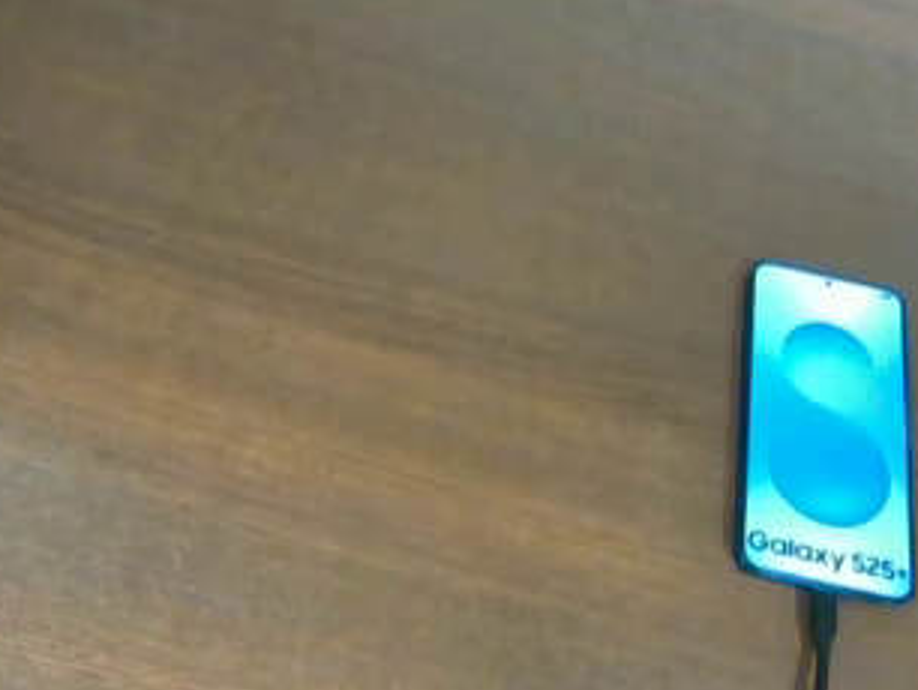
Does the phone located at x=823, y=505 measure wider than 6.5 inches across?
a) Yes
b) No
b) No
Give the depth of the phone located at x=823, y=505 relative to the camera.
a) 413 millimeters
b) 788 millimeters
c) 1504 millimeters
a) 413 millimeters
